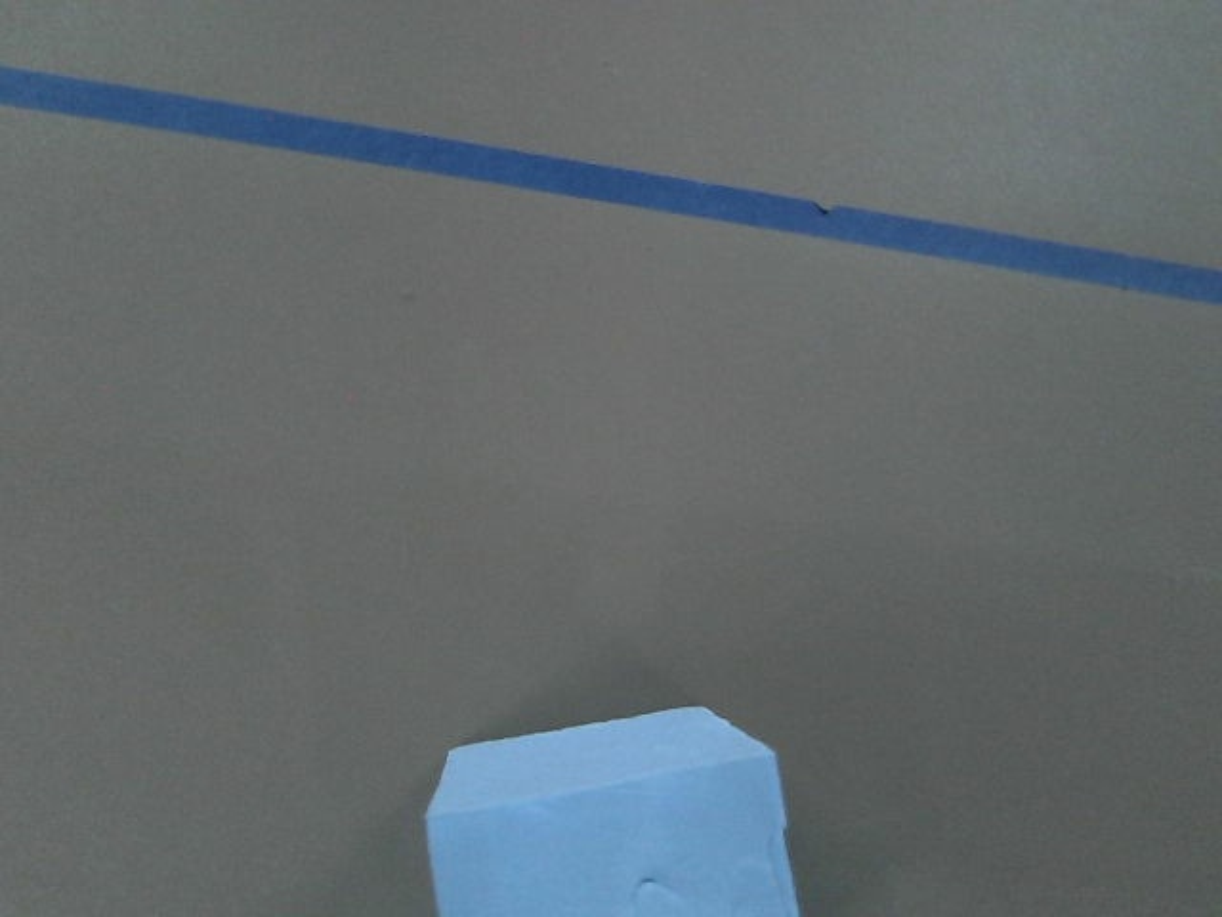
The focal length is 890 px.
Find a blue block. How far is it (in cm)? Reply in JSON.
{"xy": [642, 816], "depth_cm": 15.1}
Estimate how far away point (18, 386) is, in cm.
21.0
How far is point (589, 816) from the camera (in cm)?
14.9
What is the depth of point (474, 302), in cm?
22.5
